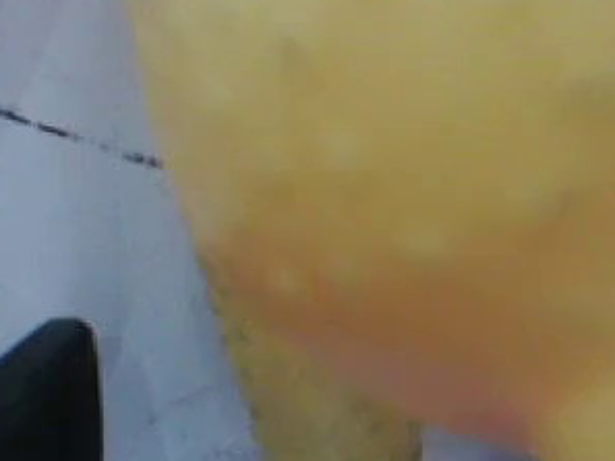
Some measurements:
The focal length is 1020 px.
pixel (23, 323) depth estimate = 13 cm.
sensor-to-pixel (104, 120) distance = 12 cm.
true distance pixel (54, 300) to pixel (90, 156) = 2 cm.
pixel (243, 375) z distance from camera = 12 cm.
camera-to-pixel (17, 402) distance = 10 cm.
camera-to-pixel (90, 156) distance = 13 cm.
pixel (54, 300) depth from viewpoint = 13 cm.
